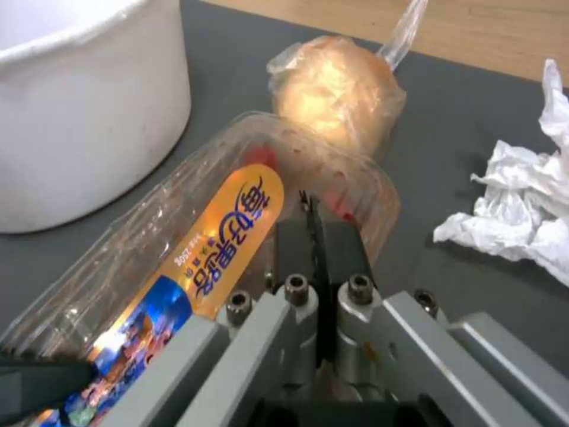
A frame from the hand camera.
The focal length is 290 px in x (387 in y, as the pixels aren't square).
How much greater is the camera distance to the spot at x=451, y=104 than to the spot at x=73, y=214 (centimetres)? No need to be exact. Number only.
4

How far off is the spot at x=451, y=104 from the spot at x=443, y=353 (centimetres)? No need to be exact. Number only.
22

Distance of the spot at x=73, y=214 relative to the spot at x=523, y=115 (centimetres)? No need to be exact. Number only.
34

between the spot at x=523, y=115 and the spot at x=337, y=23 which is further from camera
spot at x=337, y=23

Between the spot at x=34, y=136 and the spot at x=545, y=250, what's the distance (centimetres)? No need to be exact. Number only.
28

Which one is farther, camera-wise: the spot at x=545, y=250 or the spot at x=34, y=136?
spot at x=34, y=136

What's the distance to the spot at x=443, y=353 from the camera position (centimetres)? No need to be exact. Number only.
6

